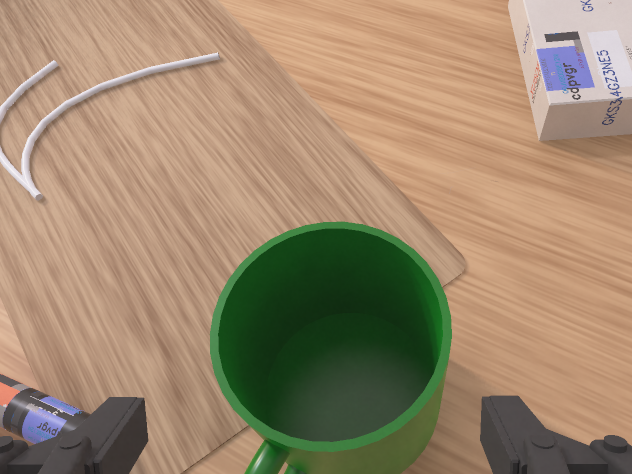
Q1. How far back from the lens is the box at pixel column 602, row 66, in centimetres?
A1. Roughly 32 cm from the viewpoint.

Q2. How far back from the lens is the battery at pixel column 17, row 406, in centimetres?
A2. Roughly 28 cm from the viewpoint.

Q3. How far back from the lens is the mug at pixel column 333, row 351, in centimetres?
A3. Roughly 29 cm from the viewpoint.

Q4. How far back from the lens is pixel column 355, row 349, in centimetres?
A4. Roughly 29 cm from the viewpoint.

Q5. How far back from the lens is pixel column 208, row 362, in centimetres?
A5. Roughly 30 cm from the viewpoint.

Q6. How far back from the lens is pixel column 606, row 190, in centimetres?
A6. Roughly 32 cm from the viewpoint.

